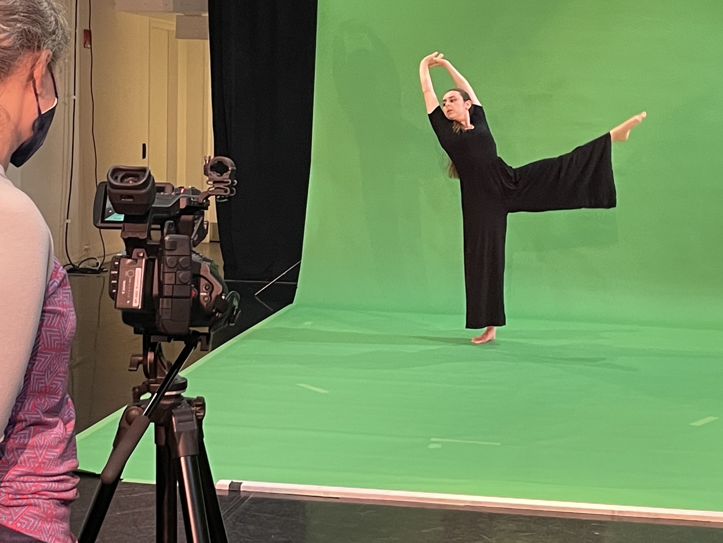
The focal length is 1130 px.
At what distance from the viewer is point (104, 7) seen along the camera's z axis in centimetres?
882

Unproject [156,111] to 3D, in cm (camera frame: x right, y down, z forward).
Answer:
(-188, -147, 1028)

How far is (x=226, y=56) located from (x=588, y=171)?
3.17 meters

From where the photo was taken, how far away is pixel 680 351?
5.67 m

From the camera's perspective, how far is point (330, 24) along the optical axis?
6786mm

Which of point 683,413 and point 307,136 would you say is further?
point 307,136

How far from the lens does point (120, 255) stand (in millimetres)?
1465

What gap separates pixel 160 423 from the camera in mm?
1472

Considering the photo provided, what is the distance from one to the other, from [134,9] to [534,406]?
5449mm

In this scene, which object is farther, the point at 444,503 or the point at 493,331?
the point at 493,331

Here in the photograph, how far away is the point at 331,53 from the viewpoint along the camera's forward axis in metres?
6.76

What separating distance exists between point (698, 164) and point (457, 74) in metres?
1.56

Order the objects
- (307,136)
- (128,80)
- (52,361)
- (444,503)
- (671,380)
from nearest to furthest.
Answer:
(52,361) → (444,503) → (671,380) → (307,136) → (128,80)

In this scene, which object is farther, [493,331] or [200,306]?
[493,331]

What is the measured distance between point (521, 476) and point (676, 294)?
3.23 m

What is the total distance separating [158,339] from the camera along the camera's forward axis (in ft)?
5.41

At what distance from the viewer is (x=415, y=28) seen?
22.1 feet

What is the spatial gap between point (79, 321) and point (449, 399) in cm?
255

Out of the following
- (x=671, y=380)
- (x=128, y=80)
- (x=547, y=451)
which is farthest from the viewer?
(x=128, y=80)

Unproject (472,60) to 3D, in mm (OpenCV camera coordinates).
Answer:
(656, -1251, 6676)

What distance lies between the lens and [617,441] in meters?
3.97

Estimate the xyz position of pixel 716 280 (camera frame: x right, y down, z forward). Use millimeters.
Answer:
(1987, 47, 6411)

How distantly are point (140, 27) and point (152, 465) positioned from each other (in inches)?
273
